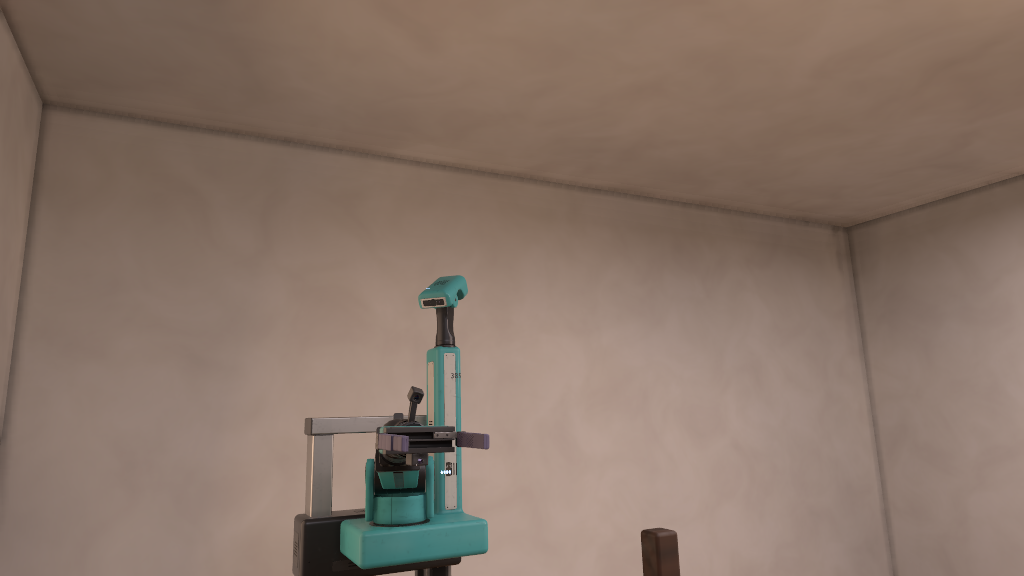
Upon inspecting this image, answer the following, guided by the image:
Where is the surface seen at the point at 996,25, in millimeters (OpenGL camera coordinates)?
(1748, 947, -2337)

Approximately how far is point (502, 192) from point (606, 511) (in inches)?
72.30

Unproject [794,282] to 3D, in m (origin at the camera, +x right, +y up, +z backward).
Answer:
(1.972, 0.038, -4.523)

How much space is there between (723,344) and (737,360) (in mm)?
146

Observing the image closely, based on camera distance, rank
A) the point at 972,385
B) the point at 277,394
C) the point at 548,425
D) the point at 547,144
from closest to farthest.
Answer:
the point at 277,394
the point at 547,144
the point at 548,425
the point at 972,385

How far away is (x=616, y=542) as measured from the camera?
350.9 centimetres

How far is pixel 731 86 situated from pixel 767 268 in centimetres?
202.6

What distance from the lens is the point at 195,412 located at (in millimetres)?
2733

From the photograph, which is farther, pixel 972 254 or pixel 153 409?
pixel 972 254

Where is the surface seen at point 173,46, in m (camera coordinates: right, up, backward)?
(-1.213, 0.865, -2.322)

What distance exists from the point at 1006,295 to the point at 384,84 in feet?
12.536

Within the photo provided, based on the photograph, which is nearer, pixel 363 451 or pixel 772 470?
pixel 363 451

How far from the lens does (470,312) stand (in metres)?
3.382

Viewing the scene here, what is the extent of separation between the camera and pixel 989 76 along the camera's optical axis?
2700 mm

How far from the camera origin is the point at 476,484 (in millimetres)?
3221

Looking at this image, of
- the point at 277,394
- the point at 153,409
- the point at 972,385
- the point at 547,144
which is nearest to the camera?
the point at 153,409

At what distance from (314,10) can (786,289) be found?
3577mm

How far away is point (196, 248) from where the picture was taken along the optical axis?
9.365 ft

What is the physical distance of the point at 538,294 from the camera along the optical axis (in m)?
3.585

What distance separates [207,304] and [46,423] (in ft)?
2.388

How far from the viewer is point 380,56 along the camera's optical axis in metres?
2.423

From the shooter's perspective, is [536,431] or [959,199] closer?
[536,431]

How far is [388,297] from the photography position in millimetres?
3201
